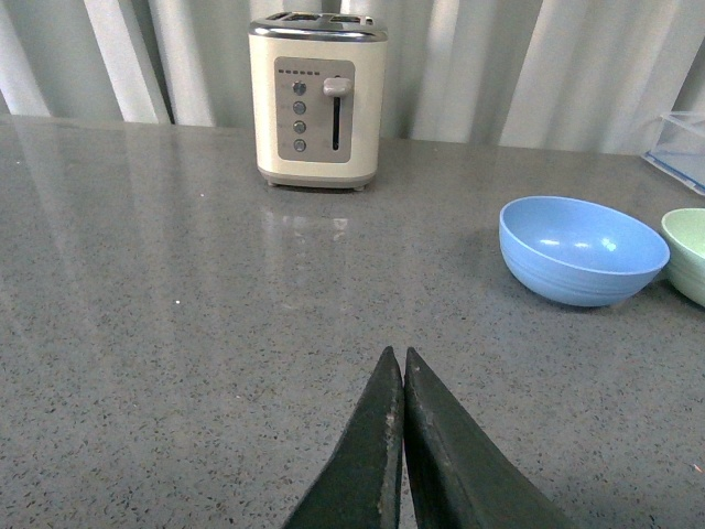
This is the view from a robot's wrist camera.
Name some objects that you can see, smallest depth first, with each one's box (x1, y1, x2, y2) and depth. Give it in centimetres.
- green bowl: [661, 208, 705, 306], 41.7 cm
- blue bowl: [499, 196, 670, 306], 41.9 cm
- cream toaster: [249, 12, 388, 190], 46.0 cm
- clear plastic container: [642, 112, 705, 195], 67.3 cm

